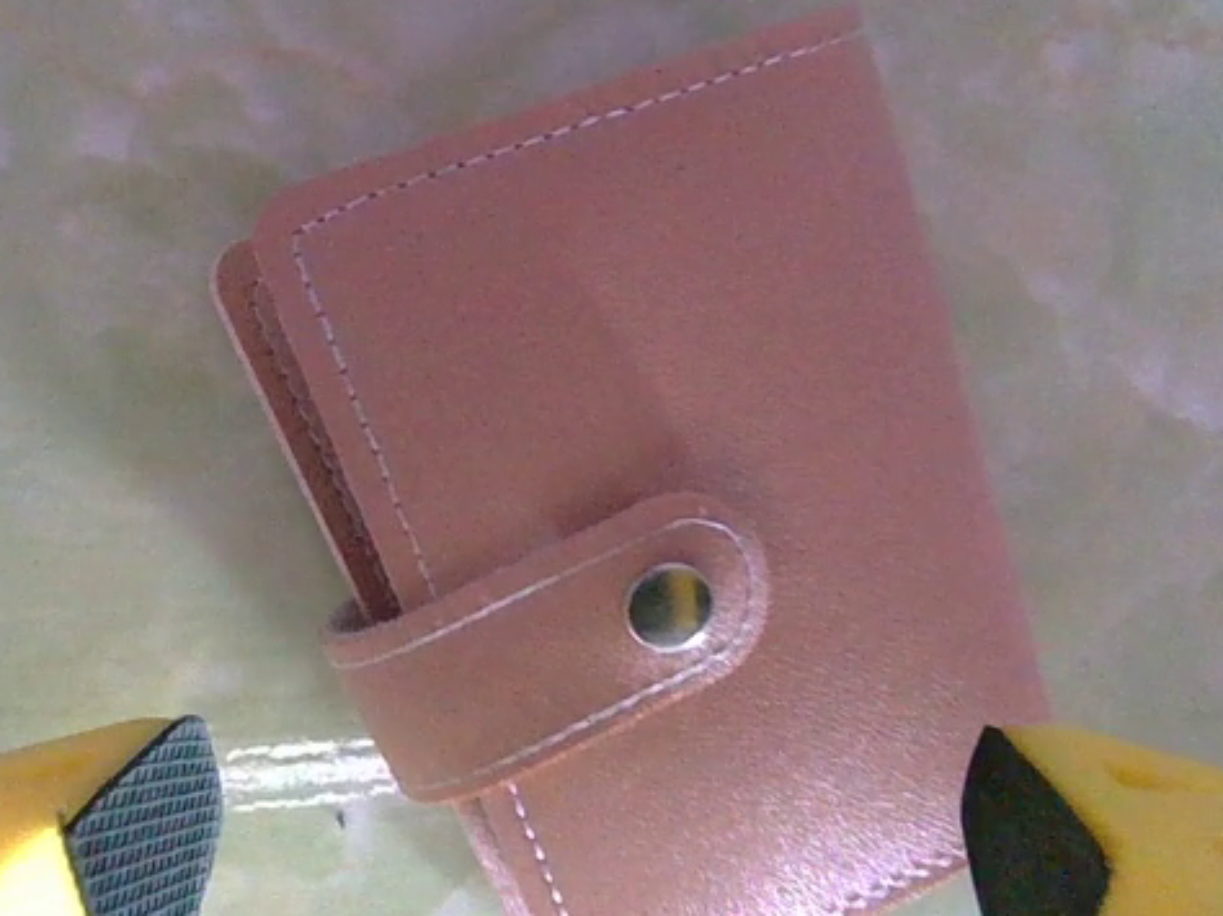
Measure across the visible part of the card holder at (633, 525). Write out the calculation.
Physical size ≈ 8.0 cm
Edge pixels: (326, 644), (976, 440)
Size in the image = √((976 - 326)² + (644 - 440)²) = 681 px
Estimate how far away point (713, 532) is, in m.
0.107
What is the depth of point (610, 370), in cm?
10.6
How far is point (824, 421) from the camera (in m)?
0.114
